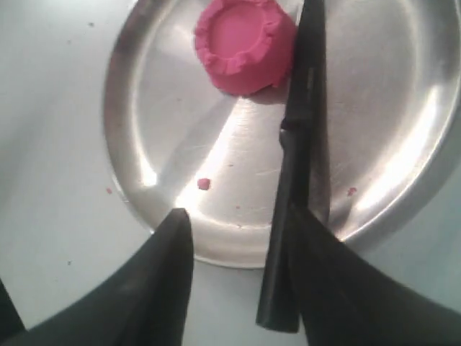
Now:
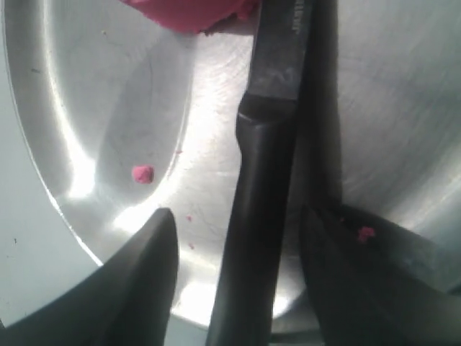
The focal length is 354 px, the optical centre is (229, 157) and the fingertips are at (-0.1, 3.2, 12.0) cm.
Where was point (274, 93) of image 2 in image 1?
[300, 116]
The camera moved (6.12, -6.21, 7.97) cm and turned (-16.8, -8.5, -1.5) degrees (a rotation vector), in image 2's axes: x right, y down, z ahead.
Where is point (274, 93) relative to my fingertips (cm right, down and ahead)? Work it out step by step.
Match in image 1: (300, 116)
Lens distortion: small
With the camera's turn undone = (300, 116) rotated by (16.8, 8.5, 1.5) degrees = (368, 2)
Disparity in x = 368 - 274 = 94 px
Pixels from centre = 368 - 229 = 139 px
Depth = (focal length · move right - pixels from centre · move ahead) / disparity = (354 · 6.12 - 139 · 7.97) / 94 = (2166.48 - 1107.83) / 94 = 1058.65 / 94 = 11.3 cm
Right of the camera = (x - centre x) · depth / focal length = (274 - 229) · 11.3 / 354 = 1.4 cm
Down from the camera = (y - centre y) · depth / focal length = (93 - 157) · 11.3 / 354 = -2.0 cm
Offset = (right, down, depth) - fingertips = (1.4, -2.0, 11.3) - (-0.1, 3.2, 12.0) = (1.5, -5.2, -0.7) cm
Would the fingertips close on that exact spot? no
